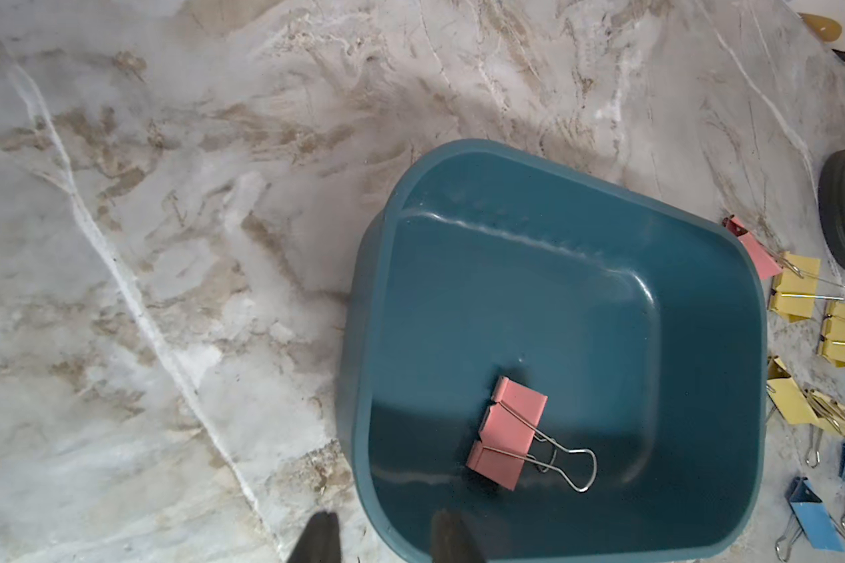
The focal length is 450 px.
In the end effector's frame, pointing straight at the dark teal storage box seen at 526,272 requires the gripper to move down.
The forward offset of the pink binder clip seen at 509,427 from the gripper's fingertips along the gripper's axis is 120 mm.
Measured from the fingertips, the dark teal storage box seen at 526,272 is 204 mm away.
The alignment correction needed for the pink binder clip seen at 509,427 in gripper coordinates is 65 mm to the right and 92 mm down.
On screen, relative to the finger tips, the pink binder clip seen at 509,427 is higher.
